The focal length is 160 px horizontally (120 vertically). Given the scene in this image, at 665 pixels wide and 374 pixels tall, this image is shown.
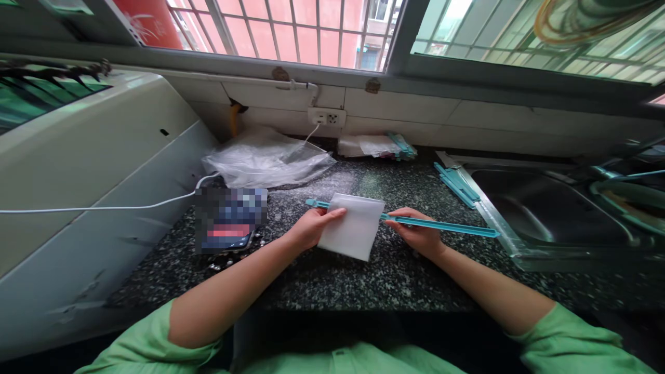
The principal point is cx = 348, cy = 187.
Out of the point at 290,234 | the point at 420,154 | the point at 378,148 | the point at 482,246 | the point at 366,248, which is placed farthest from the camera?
the point at 420,154

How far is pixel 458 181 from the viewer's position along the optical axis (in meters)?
0.47

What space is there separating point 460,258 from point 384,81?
1.815 ft

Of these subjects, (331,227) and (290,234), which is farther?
(331,227)

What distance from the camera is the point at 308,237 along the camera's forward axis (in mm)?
255

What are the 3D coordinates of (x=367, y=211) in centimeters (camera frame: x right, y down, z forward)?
(3.3, 5.5, 27.8)

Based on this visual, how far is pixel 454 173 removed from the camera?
50.3 centimetres

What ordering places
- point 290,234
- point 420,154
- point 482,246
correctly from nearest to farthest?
point 290,234
point 482,246
point 420,154

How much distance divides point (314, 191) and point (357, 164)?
0.590 feet

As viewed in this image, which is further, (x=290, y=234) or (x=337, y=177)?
(x=337, y=177)

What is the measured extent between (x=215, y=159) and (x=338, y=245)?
410mm

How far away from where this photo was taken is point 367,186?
436 mm

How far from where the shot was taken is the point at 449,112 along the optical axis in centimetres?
50.8

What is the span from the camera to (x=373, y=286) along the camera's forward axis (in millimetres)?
269

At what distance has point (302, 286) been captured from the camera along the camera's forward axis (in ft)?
0.85

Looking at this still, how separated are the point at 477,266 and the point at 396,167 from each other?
35.7cm

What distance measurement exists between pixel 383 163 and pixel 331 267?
0.39m

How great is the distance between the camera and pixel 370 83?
433 millimetres

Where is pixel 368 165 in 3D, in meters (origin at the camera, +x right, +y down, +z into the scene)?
(0.064, -0.089, 0.503)

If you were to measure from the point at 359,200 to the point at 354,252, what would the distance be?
0.384ft

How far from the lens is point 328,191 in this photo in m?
0.41

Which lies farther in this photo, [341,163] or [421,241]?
[341,163]

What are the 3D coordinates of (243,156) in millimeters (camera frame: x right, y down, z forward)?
(-288, -113, 452)
